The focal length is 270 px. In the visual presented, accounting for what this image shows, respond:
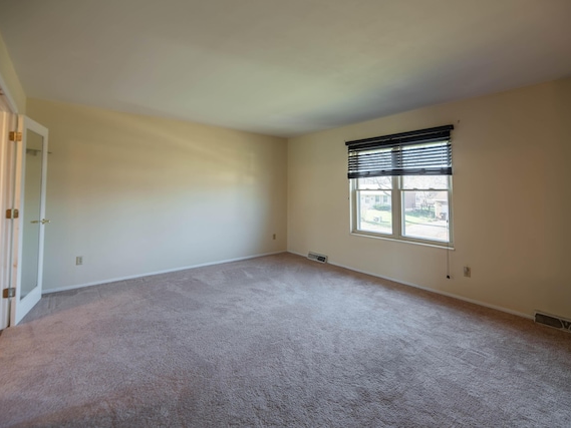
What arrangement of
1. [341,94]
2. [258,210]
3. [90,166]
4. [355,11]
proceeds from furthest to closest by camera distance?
[258,210] → [90,166] → [341,94] → [355,11]

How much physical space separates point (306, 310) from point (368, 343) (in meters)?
0.85

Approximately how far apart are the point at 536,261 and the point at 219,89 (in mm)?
3899

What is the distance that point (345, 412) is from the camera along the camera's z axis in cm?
161

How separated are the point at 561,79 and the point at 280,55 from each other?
9.12 ft

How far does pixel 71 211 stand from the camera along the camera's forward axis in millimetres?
3795

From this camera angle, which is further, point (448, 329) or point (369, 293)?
point (369, 293)

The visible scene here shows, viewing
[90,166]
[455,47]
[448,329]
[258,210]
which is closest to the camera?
[455,47]

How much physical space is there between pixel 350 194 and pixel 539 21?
3.10 meters

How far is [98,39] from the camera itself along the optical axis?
2.18 metres

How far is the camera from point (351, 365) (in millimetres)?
2057

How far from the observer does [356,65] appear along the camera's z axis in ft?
8.08

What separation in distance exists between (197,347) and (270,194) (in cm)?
377

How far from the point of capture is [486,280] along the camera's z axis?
3.12 metres

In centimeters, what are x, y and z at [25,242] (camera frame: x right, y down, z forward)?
(-296, 32, 323)

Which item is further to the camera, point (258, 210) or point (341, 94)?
point (258, 210)

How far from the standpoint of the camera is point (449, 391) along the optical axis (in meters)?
1.76

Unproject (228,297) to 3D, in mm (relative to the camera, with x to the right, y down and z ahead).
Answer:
(-710, 1045, 3455)

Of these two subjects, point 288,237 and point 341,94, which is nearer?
point 341,94

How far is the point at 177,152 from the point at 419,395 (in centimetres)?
444

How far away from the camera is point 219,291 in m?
3.67

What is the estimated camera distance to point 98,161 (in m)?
3.95

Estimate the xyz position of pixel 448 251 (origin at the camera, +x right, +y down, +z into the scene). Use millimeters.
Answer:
(2102, 478, 3444)
